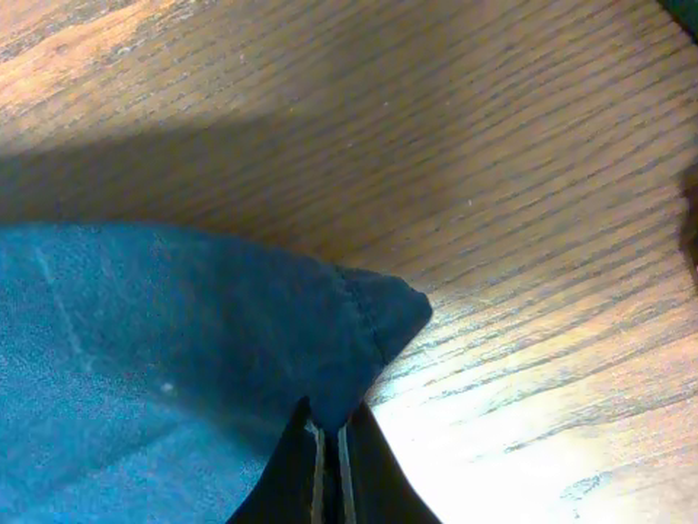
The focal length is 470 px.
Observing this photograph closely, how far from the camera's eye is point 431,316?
14.7 cm

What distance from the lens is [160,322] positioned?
154 millimetres

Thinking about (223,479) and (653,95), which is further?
(223,479)

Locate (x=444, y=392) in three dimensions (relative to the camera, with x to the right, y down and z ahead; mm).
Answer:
(30, 41, 150)

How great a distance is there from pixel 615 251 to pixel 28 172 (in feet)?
0.62

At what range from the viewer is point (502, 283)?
0.474 ft

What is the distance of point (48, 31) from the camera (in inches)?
5.81

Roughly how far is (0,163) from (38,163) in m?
0.01

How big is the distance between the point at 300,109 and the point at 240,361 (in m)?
0.08

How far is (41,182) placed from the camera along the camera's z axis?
154 mm

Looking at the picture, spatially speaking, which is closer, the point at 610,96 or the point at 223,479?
the point at 610,96

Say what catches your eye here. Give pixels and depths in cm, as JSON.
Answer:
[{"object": "navy hem", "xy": [355, 328], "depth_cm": 14.2}]

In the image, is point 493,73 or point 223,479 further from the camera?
point 223,479

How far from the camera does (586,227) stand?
0.14 m

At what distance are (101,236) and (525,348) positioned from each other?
0.460ft

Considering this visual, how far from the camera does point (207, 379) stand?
15.6cm

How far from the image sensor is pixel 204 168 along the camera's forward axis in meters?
0.15

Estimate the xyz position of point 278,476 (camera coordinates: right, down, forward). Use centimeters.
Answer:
(-1.0, 3.0, 6.5)
